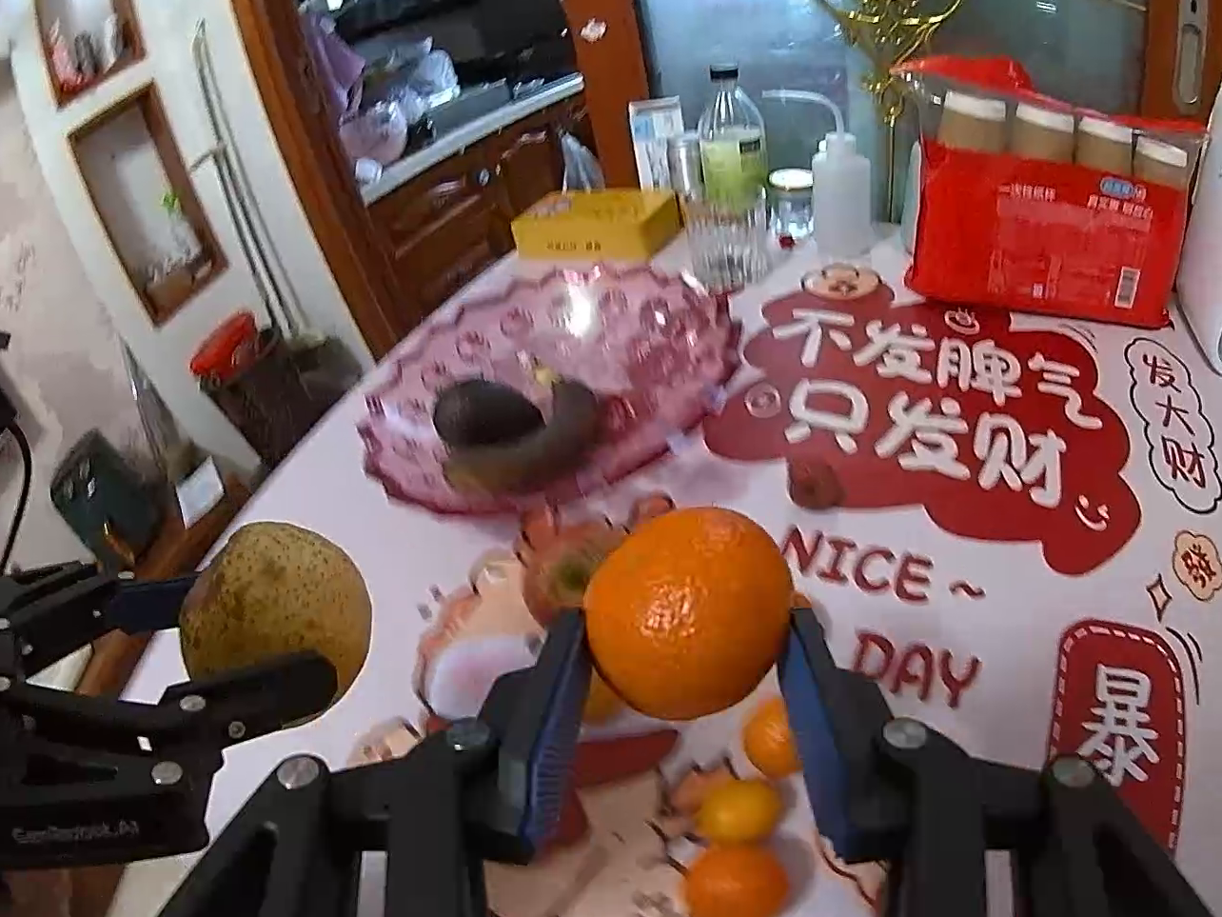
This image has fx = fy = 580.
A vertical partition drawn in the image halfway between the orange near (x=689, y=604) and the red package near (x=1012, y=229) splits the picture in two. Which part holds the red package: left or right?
right
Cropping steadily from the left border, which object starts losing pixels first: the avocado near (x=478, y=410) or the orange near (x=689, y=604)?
the avocado
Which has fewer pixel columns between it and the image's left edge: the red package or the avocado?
the avocado
